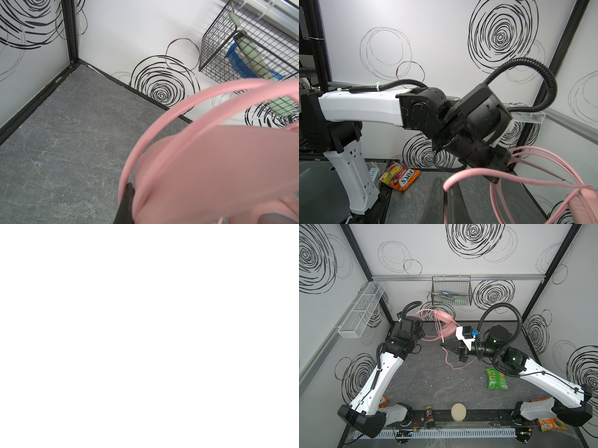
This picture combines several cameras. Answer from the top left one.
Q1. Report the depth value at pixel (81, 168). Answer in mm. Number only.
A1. 365

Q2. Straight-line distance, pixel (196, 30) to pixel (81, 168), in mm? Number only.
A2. 522

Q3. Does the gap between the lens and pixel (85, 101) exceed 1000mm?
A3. No

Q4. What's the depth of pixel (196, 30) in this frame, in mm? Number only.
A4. 410

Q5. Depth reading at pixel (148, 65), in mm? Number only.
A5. 535

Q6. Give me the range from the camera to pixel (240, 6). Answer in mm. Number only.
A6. 314

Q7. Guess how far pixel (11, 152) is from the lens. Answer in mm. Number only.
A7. 313

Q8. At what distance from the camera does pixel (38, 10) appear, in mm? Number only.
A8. 340

